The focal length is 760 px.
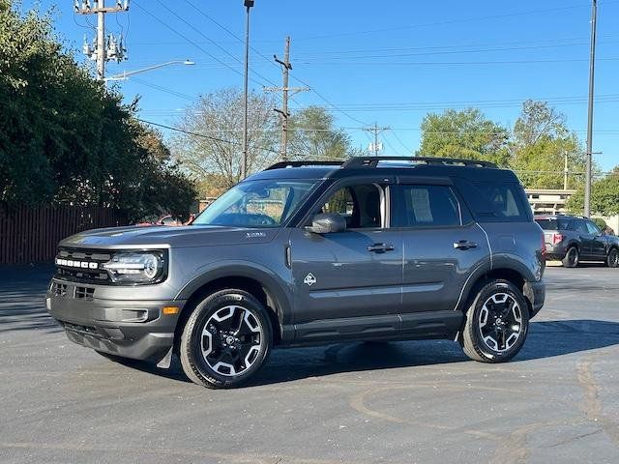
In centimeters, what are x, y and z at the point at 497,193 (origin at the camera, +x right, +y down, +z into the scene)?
(202, -41, 820)

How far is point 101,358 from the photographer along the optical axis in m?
7.74

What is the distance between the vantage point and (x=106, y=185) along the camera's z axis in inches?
941

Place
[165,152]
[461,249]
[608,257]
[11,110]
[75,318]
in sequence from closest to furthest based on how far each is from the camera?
[75,318]
[461,249]
[11,110]
[608,257]
[165,152]

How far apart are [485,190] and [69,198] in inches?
690

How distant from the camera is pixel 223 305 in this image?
21.1ft

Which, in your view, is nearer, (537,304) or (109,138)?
(537,304)

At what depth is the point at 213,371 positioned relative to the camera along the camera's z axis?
20.9 ft

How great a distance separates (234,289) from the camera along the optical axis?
6.54 m

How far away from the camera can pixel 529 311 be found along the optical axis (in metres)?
8.23

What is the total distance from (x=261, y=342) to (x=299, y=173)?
1.78 m

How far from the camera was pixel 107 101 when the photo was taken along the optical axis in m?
22.3

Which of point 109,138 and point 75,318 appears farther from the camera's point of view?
point 109,138

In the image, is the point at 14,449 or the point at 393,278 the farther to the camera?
the point at 393,278

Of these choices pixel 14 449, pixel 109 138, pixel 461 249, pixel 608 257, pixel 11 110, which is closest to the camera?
pixel 14 449

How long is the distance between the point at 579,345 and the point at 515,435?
4297 mm

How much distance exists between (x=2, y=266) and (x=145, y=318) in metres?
15.1

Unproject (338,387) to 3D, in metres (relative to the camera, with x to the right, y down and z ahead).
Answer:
(0.26, 1.37, 6.71)

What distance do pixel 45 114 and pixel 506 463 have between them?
53.6 feet

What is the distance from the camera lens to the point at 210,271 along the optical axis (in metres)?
6.30

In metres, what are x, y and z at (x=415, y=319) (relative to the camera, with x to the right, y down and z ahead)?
(1.01, 0.84, 7.30)

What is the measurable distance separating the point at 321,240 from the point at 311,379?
130 cm

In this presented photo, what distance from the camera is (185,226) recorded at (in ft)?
22.9
